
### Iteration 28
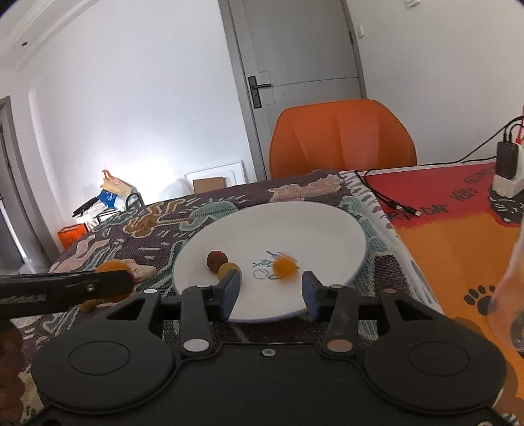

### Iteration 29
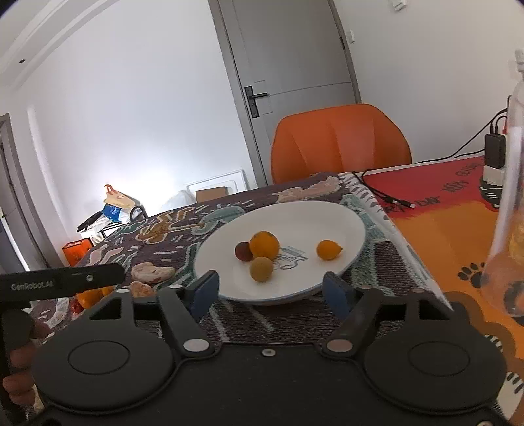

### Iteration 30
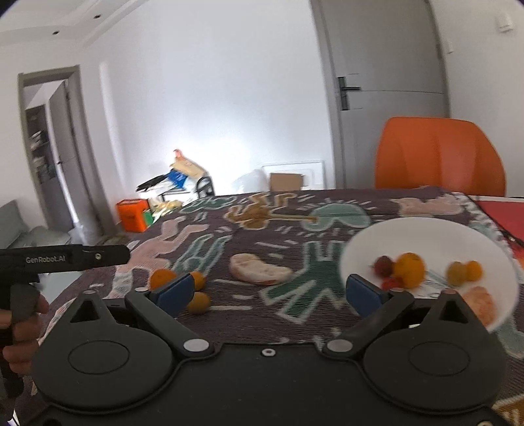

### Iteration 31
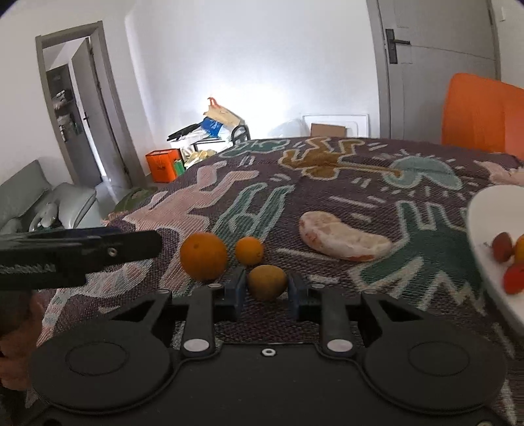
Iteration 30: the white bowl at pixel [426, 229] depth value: 0.272 meters
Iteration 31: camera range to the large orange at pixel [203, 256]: 0.183 meters
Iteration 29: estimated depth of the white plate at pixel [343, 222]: 0.297 meters
